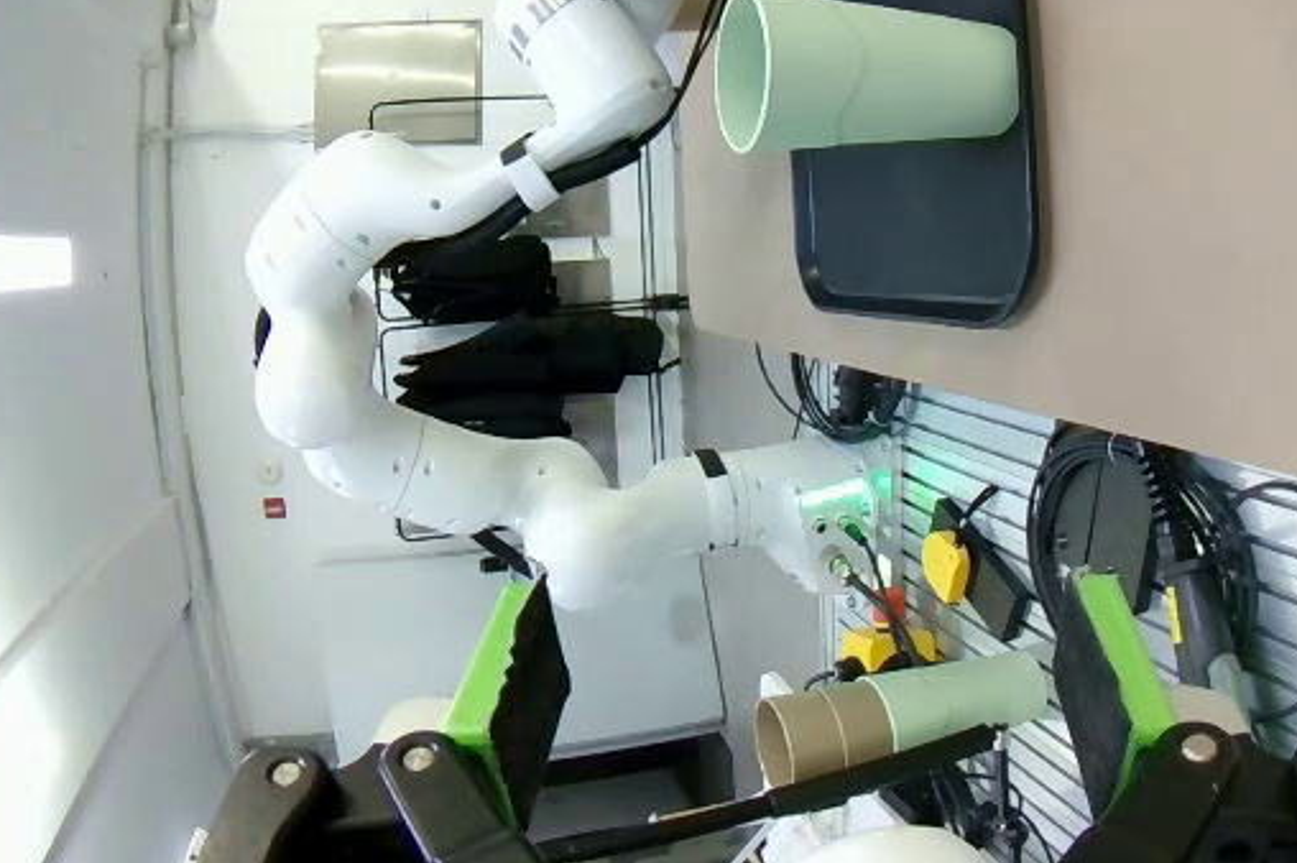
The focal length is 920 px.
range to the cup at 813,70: 44 cm
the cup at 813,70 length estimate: 17 cm
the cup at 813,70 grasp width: 7 cm
